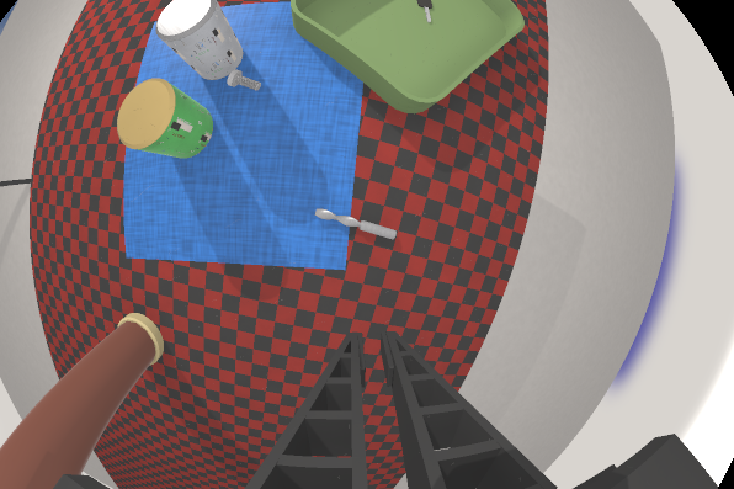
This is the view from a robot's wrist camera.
[request] What's the horizontal offset of the bolt from the tool tip in this view? A rough figure will do.
[reply] 141 mm left
[request] Give me the range from the camera to the spot at [416, 78]. A rough figure will do.
[reply] roughly 273 mm
[request] What is the fingertip distance to the drill bit? A rough figure will do.
[reply] roughly 215 mm
[request] need to line up on the can near [200, 35], how much each way
A rough figure will do.
[reply] 150 mm left and 239 mm up
[request] For alignment with the can near [164, 121], what lateral step should the arm take? A rough figure will do.
[reply] 176 mm left
[request] Could you estimate how far the tray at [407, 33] is from the fingertips of the gripper? A rough figure will do.
[reply] roughly 390 mm
[request] Vertical misalignment, gripper frame, to the bolt: how much and which way? A rough figure will do.
[reply] 220 mm up
